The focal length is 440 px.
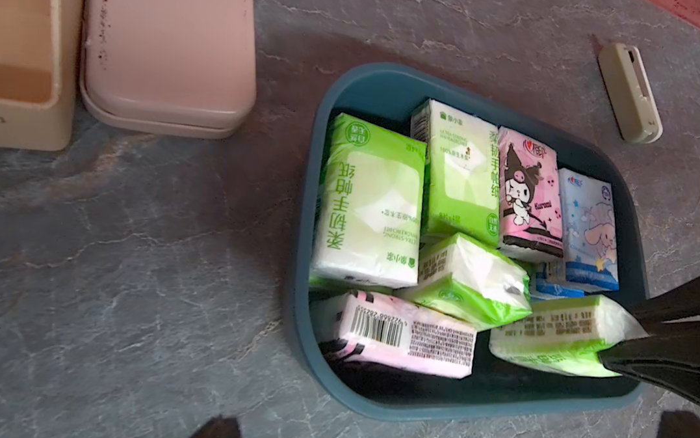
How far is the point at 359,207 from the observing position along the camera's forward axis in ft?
0.693

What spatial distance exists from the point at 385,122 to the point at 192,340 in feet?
0.470

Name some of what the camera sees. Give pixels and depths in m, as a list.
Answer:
- green packet (554, 341): 0.210 m

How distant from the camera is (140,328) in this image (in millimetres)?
225

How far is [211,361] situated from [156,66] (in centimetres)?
13.1

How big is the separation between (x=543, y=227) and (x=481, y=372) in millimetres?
91

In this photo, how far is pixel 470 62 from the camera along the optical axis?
0.348 metres

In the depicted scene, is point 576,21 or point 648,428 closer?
point 648,428

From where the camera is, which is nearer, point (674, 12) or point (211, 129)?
point (211, 129)

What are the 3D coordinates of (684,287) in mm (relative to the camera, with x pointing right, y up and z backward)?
(164, -33, -188)

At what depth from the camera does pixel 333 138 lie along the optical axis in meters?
0.220

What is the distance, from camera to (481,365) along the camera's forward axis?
0.265 m

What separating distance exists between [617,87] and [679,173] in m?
0.139

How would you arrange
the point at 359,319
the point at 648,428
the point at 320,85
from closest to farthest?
1. the point at 359,319
2. the point at 320,85
3. the point at 648,428

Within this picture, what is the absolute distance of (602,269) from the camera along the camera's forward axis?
267 millimetres

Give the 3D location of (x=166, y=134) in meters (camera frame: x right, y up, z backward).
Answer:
(-0.089, 0.041, -0.247)

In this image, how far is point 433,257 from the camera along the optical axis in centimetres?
21.6

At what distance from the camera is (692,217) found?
17.18 inches
